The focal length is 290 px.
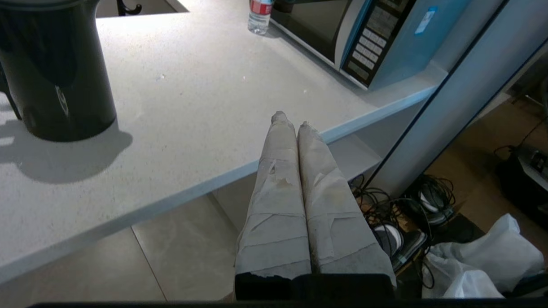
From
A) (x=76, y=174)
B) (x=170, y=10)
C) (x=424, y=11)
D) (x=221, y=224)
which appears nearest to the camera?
(x=76, y=174)

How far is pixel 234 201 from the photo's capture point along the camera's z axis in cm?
125.8

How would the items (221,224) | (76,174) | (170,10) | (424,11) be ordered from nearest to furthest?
(76,174) < (424,11) < (170,10) < (221,224)

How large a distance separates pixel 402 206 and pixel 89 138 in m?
1.32

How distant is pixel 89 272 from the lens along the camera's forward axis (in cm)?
111.7

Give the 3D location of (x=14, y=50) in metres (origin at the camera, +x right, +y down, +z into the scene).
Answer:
(-0.335, -0.133, 0.369)

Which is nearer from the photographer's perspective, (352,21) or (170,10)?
(352,21)

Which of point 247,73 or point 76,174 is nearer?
point 76,174

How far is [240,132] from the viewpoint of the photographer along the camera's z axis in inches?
23.16

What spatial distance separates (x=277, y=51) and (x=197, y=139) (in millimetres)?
443

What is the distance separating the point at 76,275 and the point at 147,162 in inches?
36.97

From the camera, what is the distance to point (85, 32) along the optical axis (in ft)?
1.29

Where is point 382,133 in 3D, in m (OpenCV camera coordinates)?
(0.445, -0.082, 1.197)

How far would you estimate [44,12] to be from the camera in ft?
1.15

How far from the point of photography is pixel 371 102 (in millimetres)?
800

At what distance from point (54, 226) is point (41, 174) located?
0.312 ft

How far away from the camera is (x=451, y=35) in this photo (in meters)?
0.97

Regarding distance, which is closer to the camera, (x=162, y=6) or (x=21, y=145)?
(x=21, y=145)

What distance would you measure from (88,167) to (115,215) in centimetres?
9.9

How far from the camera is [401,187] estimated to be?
1.36 m

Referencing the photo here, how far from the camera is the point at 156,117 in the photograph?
557 millimetres

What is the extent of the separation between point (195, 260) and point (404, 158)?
996 millimetres

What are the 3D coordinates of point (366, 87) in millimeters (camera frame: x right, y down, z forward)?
(252, -181, 800)
